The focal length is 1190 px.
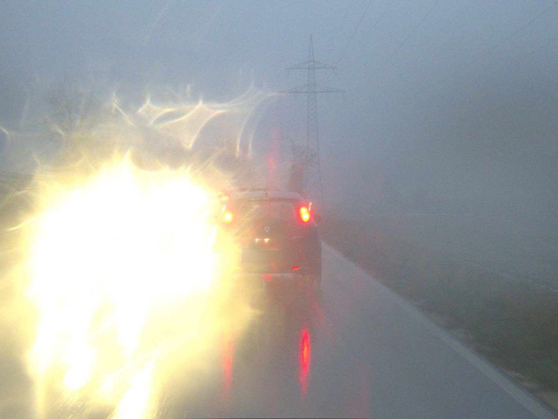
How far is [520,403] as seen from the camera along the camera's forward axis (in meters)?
8.93

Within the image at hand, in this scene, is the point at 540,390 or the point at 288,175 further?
the point at 288,175

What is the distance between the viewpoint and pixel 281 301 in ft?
56.0

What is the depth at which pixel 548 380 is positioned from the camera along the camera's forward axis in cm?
957

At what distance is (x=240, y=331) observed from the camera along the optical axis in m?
17.1

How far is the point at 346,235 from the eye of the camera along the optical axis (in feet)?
55.8

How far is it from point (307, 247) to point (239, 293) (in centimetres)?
117

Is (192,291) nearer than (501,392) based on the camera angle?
No

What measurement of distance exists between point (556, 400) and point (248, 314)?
8698 millimetres

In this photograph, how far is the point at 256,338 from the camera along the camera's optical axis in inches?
676

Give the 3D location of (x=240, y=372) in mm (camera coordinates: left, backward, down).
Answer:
(543, -17034, 2306)

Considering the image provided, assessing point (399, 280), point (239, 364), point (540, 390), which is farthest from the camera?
point (399, 280)

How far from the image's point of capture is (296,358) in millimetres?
17231

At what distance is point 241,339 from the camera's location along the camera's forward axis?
56.4 ft

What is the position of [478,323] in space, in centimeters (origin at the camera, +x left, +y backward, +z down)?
(-222, -1328, 126)

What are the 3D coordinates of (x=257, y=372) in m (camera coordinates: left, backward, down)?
(0.31, -17.02, 2.31)

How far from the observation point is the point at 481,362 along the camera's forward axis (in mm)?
10513

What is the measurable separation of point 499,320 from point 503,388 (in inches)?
180

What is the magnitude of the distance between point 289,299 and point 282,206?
1.34 m

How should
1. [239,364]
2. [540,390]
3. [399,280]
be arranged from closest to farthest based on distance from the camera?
1. [540,390]
2. [239,364]
3. [399,280]

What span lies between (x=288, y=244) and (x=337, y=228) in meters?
0.75

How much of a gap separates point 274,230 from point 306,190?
74cm

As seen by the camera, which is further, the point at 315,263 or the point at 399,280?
the point at 399,280
